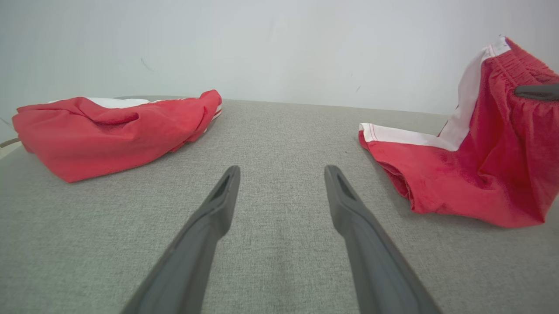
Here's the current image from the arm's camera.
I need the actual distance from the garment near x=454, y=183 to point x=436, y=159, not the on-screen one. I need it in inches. Roughly 1.6 inches
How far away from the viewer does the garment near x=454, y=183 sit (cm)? Roughly 21.2 centimetres
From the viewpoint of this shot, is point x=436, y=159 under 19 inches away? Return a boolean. True
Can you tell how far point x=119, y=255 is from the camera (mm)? Roughly 149 millimetres
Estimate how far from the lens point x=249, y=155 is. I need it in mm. Roughly 246 millimetres
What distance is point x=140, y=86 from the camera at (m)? Roughly 0.541 metres
